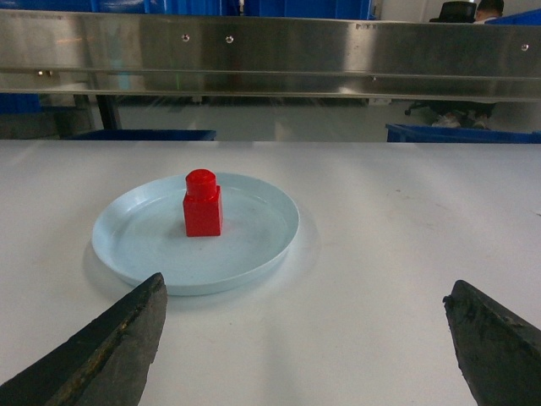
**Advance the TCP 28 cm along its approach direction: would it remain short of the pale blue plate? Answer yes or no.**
no

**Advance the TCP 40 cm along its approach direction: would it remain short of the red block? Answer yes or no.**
no

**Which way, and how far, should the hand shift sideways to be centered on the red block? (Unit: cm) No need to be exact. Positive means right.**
-8

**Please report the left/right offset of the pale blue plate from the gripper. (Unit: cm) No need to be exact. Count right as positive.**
-14

